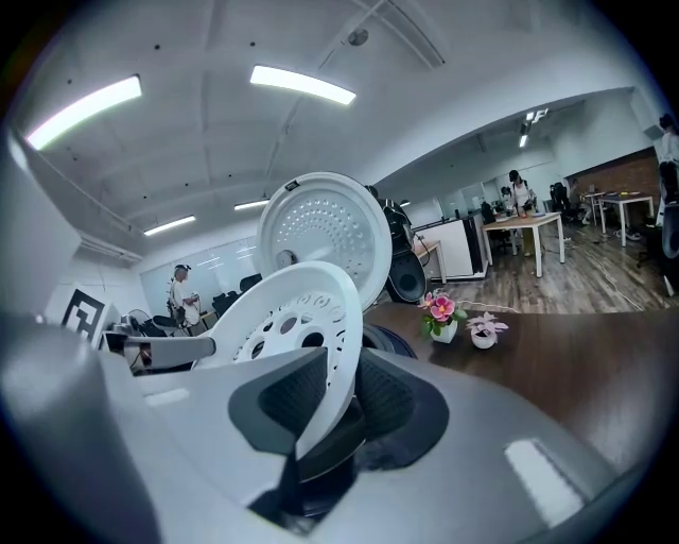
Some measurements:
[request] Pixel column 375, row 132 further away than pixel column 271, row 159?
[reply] Nope.
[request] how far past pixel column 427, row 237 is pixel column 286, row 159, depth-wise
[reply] Something like 3ft.
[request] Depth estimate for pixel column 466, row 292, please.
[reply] Depth: 6ft.
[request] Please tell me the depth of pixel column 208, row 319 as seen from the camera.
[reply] Looks like 11ft.
